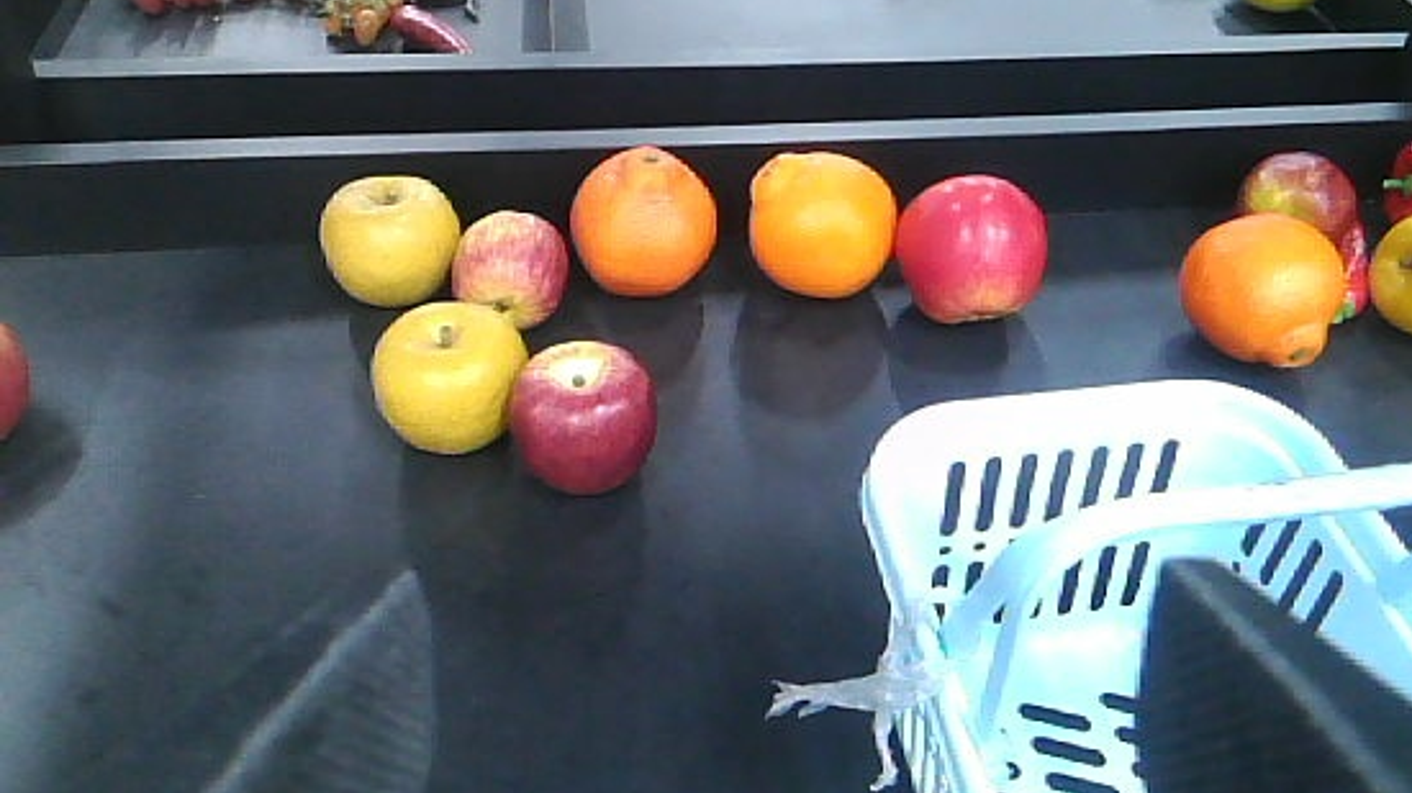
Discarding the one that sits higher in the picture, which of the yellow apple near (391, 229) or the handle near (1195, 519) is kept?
the handle
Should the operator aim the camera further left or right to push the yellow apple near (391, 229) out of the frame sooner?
right
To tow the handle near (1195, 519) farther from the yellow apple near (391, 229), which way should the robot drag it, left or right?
right
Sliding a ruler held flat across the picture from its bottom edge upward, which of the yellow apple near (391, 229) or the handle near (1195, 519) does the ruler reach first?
the handle
